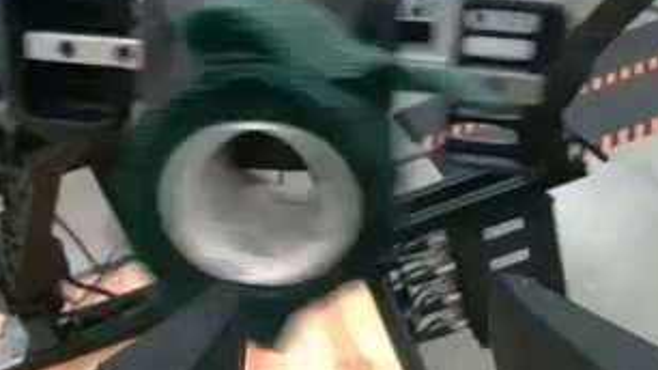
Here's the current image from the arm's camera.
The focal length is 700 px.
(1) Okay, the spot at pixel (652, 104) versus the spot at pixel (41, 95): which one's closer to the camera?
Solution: The spot at pixel (41, 95), it seems.
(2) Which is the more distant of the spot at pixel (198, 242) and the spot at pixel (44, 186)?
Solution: The more distant is the spot at pixel (44, 186).
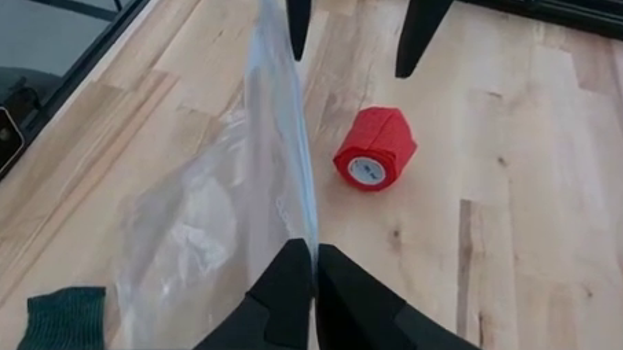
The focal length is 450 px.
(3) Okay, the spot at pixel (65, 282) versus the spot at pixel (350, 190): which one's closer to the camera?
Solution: The spot at pixel (65, 282), it seems.
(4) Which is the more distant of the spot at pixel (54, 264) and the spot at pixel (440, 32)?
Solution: The more distant is the spot at pixel (440, 32).
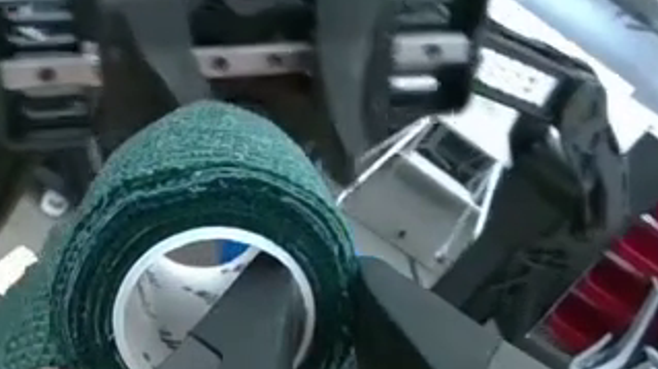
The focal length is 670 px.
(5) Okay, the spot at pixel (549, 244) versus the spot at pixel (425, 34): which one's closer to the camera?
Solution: The spot at pixel (425, 34), it seems.
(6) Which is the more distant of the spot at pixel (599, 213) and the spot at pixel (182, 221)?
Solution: The more distant is the spot at pixel (599, 213).
